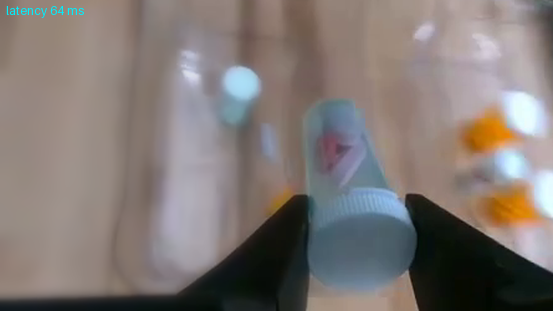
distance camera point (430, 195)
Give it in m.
0.381
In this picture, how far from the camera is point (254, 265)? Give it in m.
0.069
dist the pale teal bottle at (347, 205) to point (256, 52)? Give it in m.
0.329
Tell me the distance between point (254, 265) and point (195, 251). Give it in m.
0.272
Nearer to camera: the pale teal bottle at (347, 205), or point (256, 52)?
pale teal bottle at (347, 205)
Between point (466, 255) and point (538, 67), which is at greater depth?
point (538, 67)
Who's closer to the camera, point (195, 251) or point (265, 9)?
point (195, 251)
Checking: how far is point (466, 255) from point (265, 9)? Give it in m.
0.388
